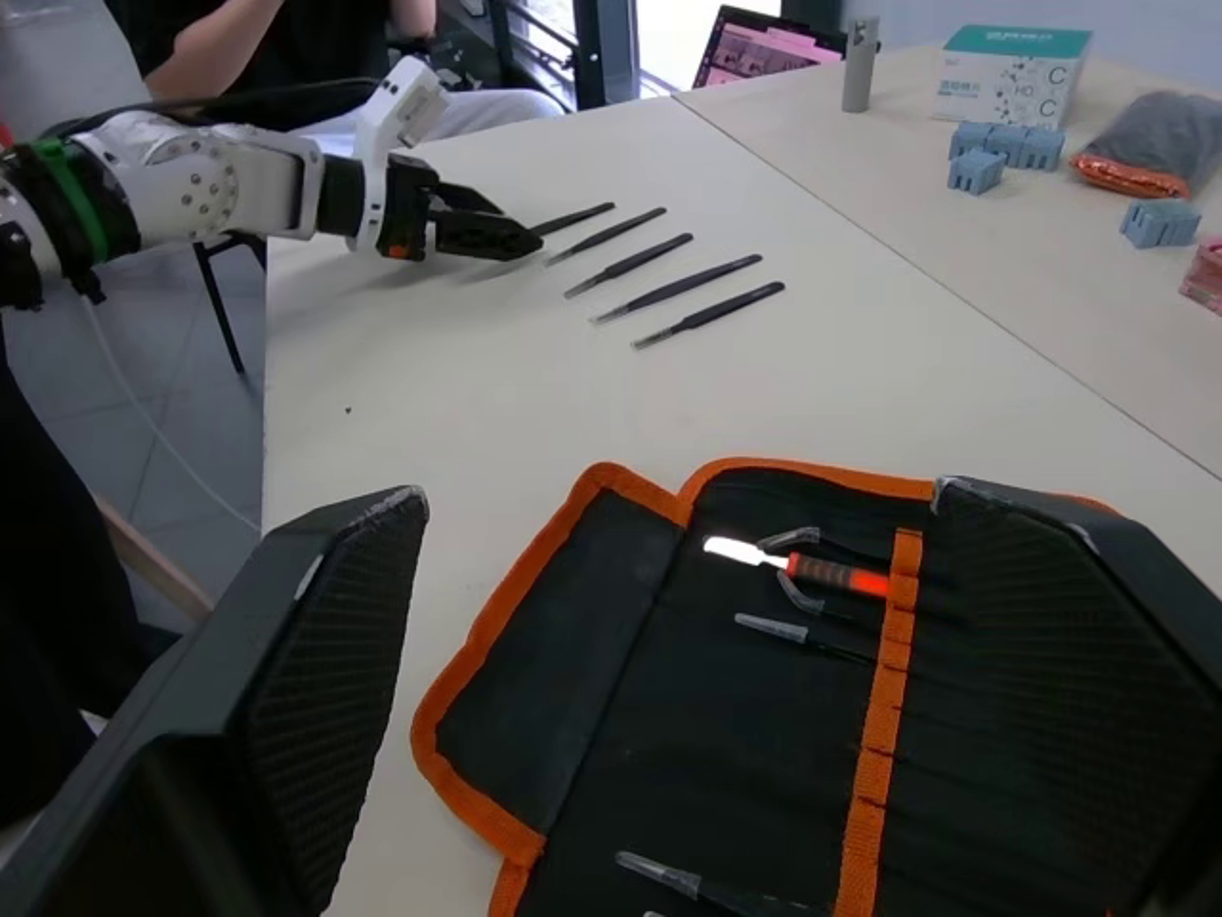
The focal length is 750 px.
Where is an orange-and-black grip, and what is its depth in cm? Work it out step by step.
Location: (804, 568)
Opposite edges: (789, 565), (886, 587)
Size in pixels = sqrt((886 - 789)**2 + (587 - 565)**2) = 99 px
Actual size ~ 3.3 cm
Distance from the camera = focal length * actual size / size in pixels = 750 * 3.3 / 99 = 25.0 cm
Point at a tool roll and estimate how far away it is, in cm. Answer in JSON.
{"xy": [1089, 640], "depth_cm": 7.0}
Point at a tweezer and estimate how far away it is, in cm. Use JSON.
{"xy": [711, 276], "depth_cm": 45.1}
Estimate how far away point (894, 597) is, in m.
0.252
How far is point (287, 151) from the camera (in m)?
0.411
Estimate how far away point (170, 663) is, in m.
0.061
